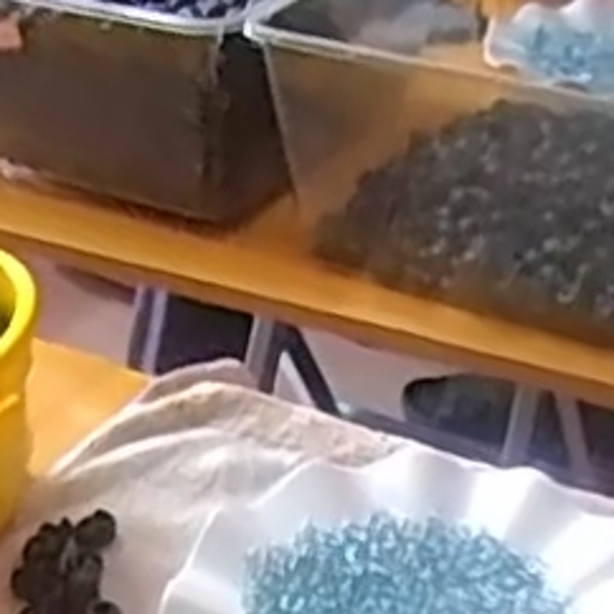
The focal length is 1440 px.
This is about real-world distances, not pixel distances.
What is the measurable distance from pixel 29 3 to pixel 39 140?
114mm

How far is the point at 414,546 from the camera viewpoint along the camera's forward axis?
1.889 ft

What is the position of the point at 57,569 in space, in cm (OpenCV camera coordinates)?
(-9.9, 10.4, 57.4)

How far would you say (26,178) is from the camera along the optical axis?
912 millimetres

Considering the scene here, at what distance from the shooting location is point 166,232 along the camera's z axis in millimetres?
849

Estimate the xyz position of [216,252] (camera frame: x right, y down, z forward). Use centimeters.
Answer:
(-5.1, -3.1, 81.2)

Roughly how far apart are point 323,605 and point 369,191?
11.85 inches

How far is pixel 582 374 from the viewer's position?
737 millimetres

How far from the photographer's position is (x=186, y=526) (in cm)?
61.3

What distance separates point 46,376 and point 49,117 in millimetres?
178

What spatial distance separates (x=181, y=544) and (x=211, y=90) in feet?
0.939

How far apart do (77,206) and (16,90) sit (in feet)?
0.268

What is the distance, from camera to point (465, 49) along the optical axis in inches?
43.36

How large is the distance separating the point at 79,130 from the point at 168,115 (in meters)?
0.075

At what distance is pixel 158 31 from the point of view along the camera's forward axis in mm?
768

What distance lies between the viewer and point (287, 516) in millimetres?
587

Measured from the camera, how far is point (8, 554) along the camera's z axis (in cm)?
59.6

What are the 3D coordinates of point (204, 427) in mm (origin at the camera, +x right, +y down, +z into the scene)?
(-48, 56, 669)
